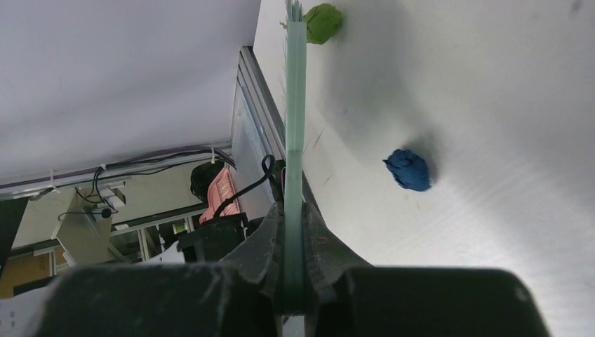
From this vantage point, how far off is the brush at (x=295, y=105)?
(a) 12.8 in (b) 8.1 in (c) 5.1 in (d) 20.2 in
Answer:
c
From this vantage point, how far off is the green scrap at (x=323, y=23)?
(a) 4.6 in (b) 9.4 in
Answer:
b
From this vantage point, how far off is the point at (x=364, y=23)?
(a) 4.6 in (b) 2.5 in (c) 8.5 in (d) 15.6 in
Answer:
c
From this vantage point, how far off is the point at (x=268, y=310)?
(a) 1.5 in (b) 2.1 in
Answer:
b
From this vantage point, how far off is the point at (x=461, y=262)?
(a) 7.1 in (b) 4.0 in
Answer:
a
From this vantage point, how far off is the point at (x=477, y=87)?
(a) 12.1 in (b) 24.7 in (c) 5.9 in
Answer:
c
